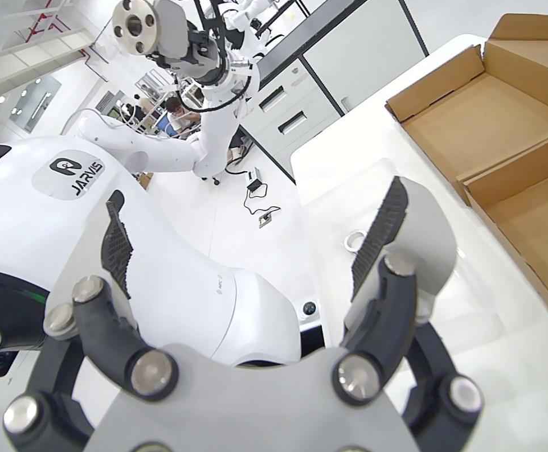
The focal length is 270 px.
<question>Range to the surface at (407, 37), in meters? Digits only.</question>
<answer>0.898</answer>
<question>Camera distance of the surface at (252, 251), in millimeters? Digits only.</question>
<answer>2098</answer>
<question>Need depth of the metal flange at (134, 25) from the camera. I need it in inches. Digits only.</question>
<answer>9.7</answer>
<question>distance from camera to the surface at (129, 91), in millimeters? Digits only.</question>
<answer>5253</answer>
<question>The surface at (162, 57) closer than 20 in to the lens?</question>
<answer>yes</answer>
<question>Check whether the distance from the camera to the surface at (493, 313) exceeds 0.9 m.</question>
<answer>no</answer>
